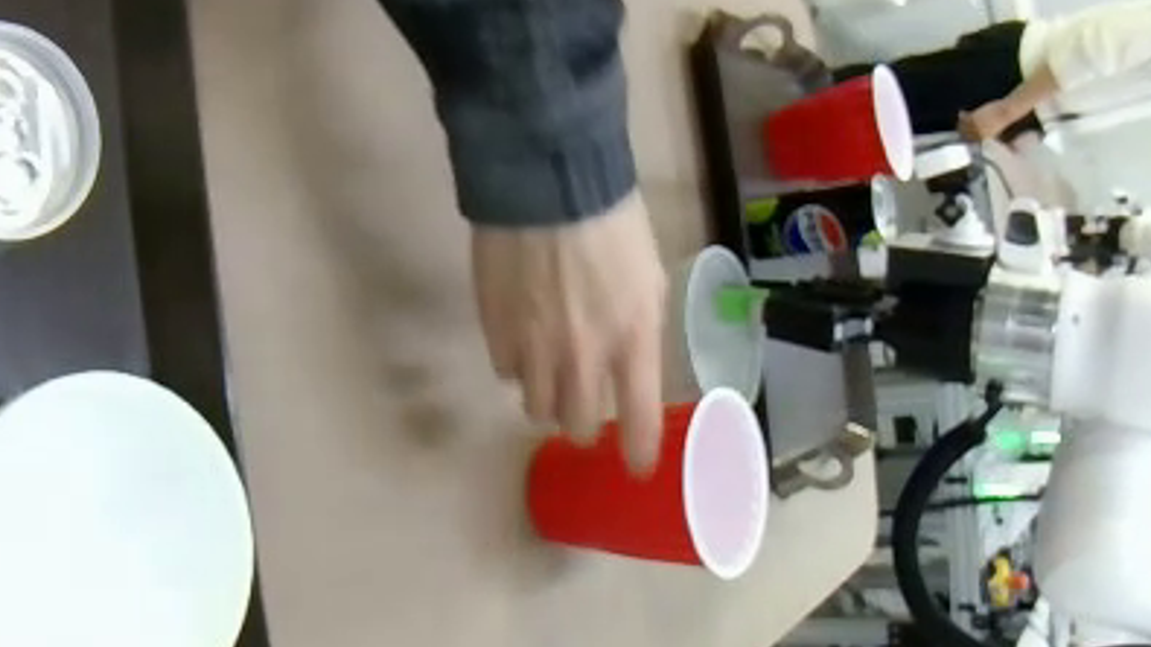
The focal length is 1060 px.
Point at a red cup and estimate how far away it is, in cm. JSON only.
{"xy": [694, 511], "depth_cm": 52.9}
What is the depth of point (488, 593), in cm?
57.3
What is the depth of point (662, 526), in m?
0.533
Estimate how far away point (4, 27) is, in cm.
23.2
